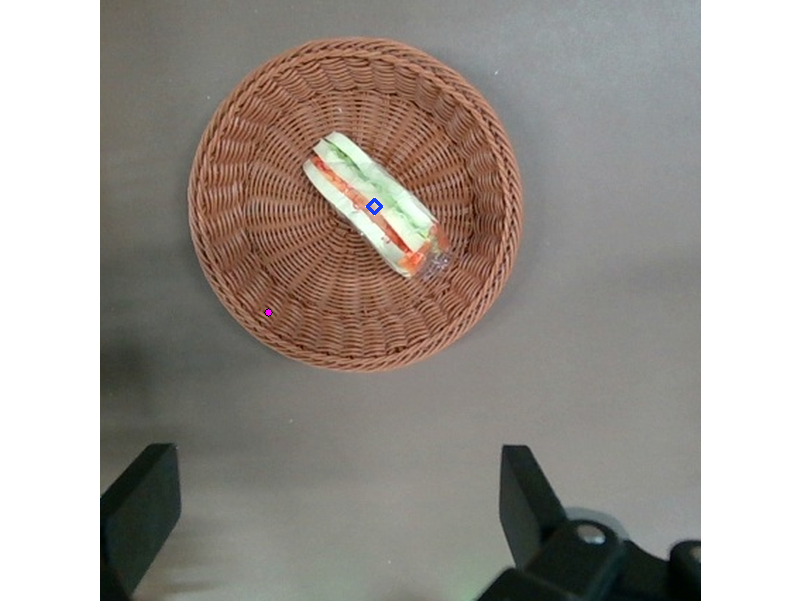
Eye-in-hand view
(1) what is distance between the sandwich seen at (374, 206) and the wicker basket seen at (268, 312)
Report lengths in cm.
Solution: 16.3 cm
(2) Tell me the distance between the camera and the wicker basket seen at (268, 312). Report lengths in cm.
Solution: 52.4 cm
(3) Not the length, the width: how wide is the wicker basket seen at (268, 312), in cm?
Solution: 29.1 cm
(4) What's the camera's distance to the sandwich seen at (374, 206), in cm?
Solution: 43.5 cm
